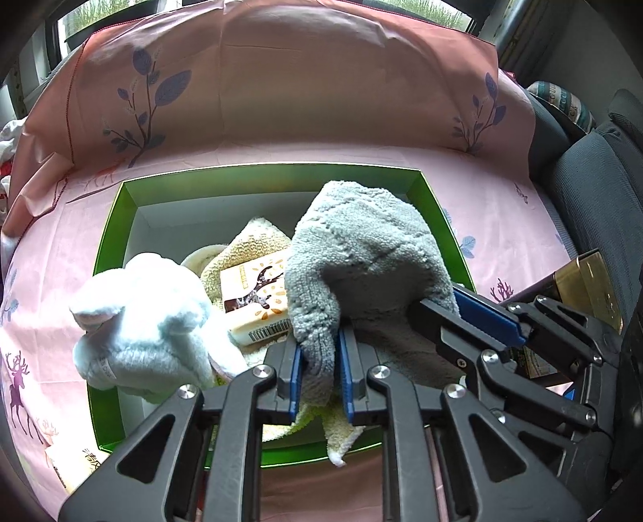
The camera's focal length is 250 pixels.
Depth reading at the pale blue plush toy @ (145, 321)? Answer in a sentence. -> It's about 8.5 cm away.
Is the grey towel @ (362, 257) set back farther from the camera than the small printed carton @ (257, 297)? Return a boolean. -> False
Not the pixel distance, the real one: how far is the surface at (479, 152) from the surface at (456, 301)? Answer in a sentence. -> It comes to 48.2 cm.
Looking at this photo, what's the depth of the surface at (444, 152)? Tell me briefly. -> Looks like 37.9 cm.
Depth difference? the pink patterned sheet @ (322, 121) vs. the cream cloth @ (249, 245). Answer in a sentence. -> It's 16.7 cm farther away.
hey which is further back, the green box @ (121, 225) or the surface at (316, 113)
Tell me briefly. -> The surface at (316, 113).
